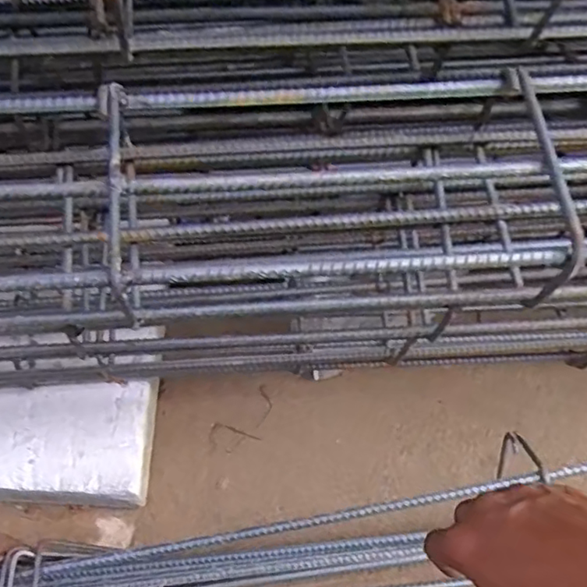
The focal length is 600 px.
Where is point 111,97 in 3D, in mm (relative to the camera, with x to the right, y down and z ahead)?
(-109, -115, 364)

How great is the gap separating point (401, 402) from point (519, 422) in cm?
12.8

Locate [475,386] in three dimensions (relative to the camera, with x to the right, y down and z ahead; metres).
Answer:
(0.205, 0.107, 0.697)

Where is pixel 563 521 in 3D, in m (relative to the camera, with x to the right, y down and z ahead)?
(0.130, 0.111, 0.295)

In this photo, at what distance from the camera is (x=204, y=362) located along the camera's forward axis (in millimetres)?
504

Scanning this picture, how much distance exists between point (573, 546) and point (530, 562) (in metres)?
0.02

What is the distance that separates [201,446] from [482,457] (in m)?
0.30

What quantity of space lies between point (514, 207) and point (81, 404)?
1.344 feet

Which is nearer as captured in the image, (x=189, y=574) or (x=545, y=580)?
(x=545, y=580)

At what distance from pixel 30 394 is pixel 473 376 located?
1.588 ft

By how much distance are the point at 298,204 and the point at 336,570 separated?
0.34 meters

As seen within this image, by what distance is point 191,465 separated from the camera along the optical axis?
2.009ft

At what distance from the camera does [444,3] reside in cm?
46.0

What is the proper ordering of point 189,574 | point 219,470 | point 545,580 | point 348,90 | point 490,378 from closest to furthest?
point 545,580 < point 348,90 < point 189,574 < point 219,470 < point 490,378

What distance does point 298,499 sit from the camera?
60.4 centimetres

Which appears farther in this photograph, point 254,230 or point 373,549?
point 373,549

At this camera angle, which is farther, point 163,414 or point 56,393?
point 163,414

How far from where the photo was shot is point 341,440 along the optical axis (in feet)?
2.12

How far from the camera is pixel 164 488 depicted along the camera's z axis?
597mm

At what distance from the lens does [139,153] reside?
426mm

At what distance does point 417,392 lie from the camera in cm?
68.7

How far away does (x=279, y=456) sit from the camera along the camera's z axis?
631 millimetres

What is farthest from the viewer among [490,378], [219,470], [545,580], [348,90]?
[490,378]
